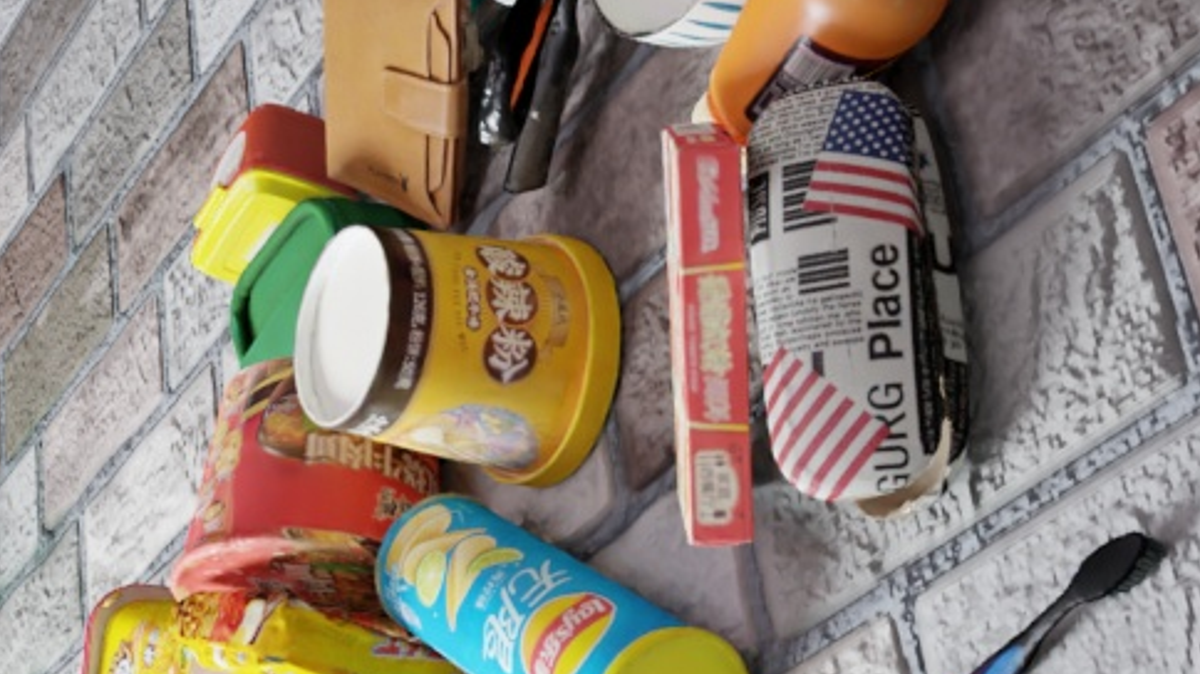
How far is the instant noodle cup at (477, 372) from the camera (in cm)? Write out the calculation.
Opposite edges: (292, 354), (621, 354)
Real size ≈ 15.0 cm
Size in pixels = 621 - 292 = 329 px
Focal length ≈ 2280 px
Distance = focal length · real size / size in pixels = 2280 · 15.0 / 329 = 104.0 cm
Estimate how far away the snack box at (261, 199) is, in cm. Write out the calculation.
Opposite edges: (190, 249), (325, 136)
Real size ≈ 9.9 cm
Size in pixels = √((325 - 190)² + (249 - 136)²) = 176 px
Distance = focal length · real size / size in pixels = 2280 · 9.9 / 176 = 128.2 cm
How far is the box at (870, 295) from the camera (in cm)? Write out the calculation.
Opposite edges: (844, 82), (872, 514)
Real size ≈ 15.6 cm
Size in pixels = √((872 - 844)² + (514 - 82)²) = 433 px
Distance = focal length · real size / size in pixels = 2280 · 15.6 / 433 = 82.1 cm
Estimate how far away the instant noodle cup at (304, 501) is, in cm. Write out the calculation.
Opposite edges: (278, 357), (209, 592)
Real size ≈ 12.1 cm
Size in pixels = √((278 - 209)² + (592 - 357)²) = 245 px
Distance = focal length · real size / size in pixels = 2280 · 12.1 / 245 = 112.6 cm
